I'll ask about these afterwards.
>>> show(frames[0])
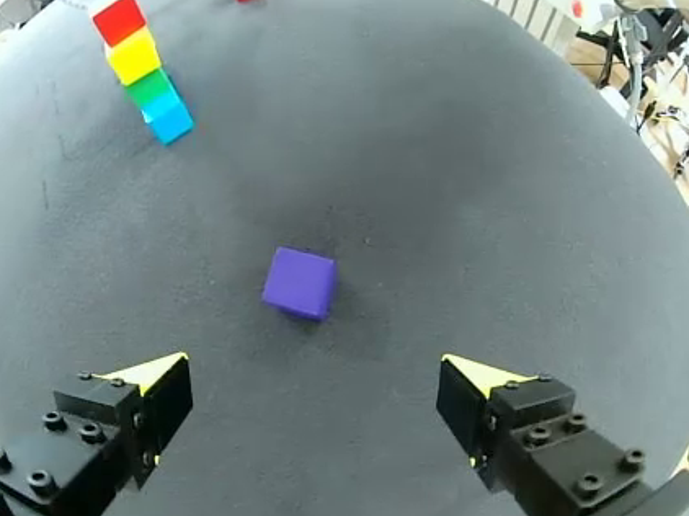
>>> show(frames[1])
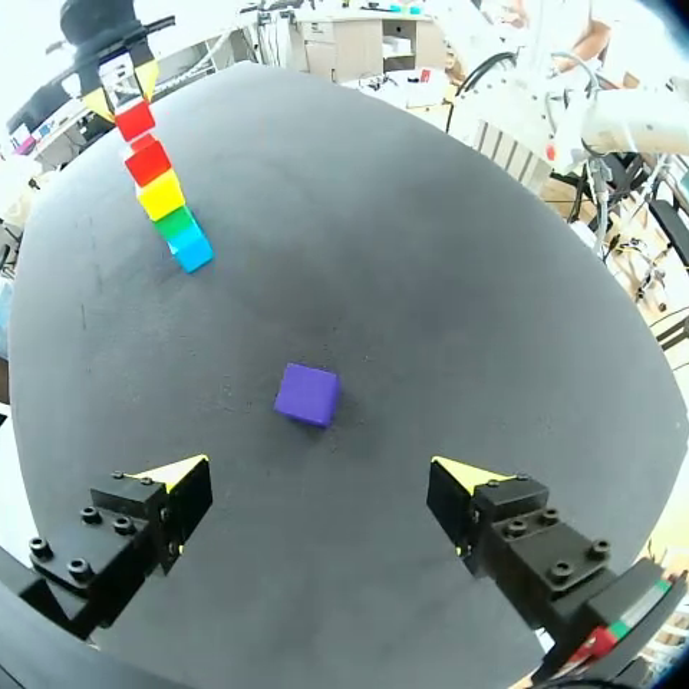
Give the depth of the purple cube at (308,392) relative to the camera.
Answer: Approximately 17.3 centimetres
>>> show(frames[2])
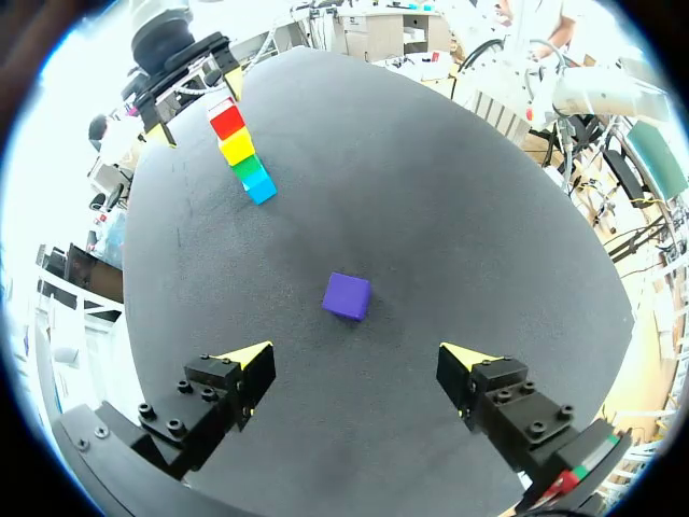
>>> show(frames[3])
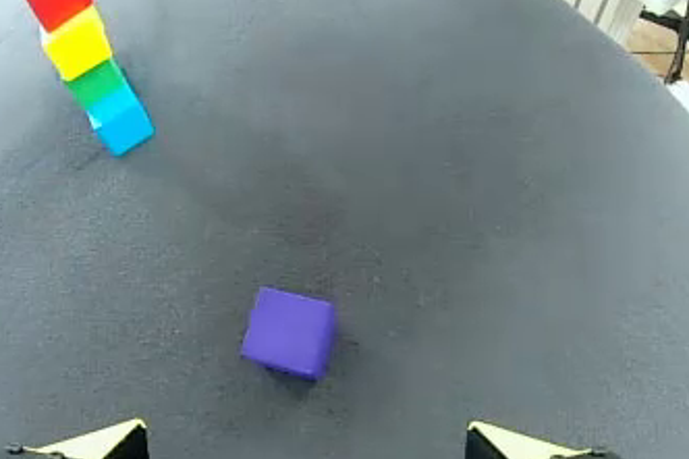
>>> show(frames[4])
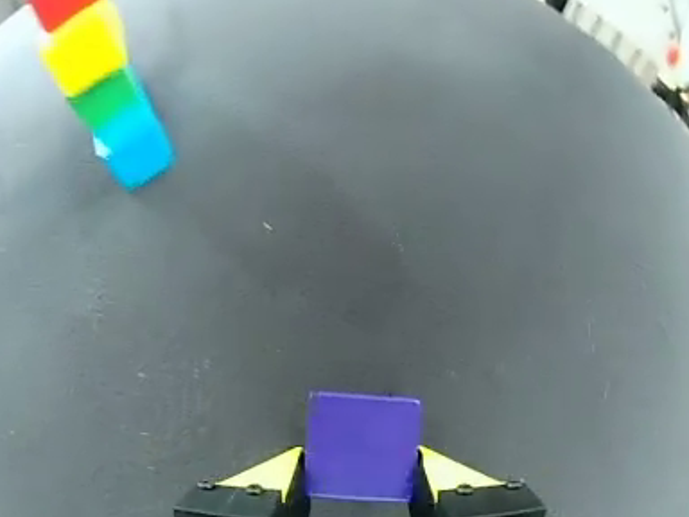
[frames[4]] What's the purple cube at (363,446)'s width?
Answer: Approximately 3.0 centimetres
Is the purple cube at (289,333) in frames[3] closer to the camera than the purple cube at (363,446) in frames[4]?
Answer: No
